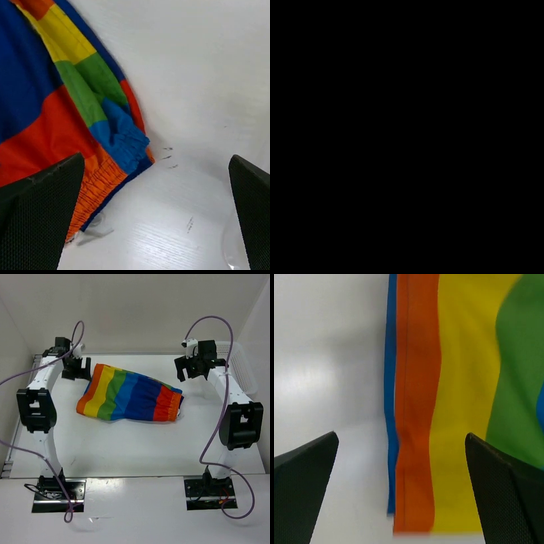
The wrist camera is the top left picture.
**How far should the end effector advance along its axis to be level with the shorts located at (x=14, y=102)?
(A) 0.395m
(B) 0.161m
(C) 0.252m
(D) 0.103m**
D

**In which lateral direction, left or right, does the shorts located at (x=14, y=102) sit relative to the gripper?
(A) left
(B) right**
A

